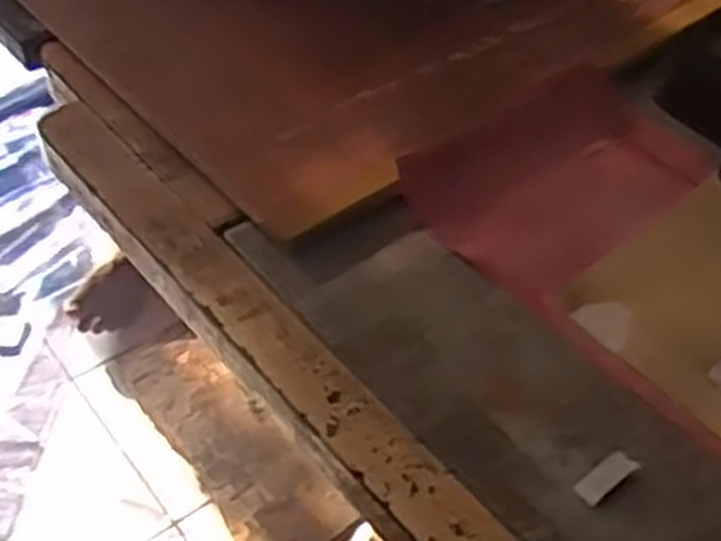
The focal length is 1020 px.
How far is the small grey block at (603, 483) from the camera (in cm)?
46.3
